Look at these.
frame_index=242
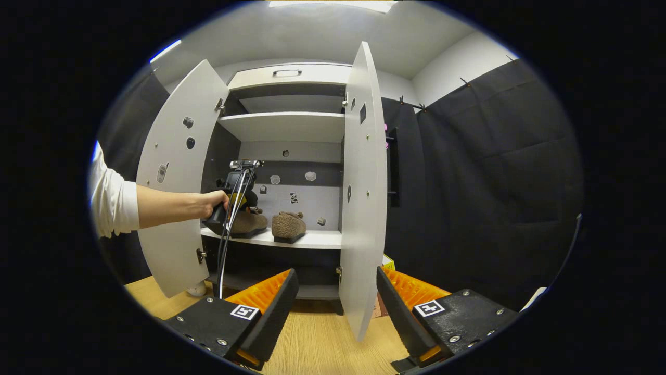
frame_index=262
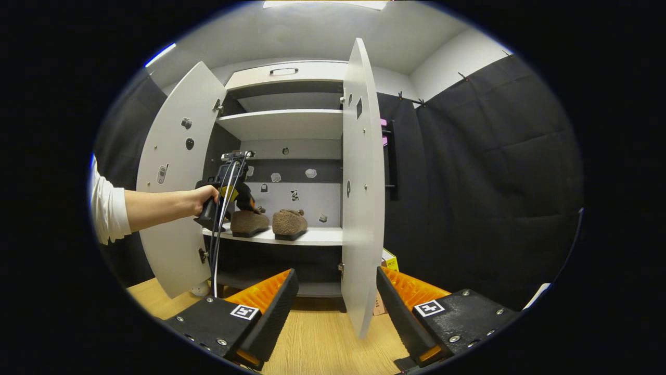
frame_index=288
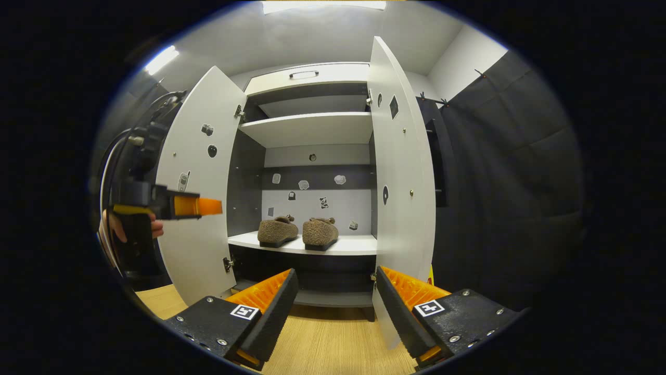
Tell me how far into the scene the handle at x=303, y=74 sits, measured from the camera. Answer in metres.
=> Somewhere near 0.471 meters.
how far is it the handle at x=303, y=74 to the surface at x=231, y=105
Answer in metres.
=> About 0.294 meters apart.
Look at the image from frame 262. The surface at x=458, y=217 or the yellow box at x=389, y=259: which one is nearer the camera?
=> That would be the yellow box at x=389, y=259.
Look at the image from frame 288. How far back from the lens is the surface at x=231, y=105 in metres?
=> 0.407 meters from the camera.
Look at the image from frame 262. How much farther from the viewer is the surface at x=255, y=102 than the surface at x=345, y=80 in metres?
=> The surface at x=255, y=102 sits 0.145 meters further back.
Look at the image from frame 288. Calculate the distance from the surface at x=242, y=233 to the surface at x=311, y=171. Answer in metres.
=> About 0.439 meters.
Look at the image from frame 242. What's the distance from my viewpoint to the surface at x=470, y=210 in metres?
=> Roughly 0.656 meters from the viewpoint.
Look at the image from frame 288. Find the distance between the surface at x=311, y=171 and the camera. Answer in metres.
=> Roughly 0.765 meters.
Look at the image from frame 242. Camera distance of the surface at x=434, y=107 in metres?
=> Maybe 0.905 meters.
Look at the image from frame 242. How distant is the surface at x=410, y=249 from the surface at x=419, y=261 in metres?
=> Somewhere around 0.133 meters.
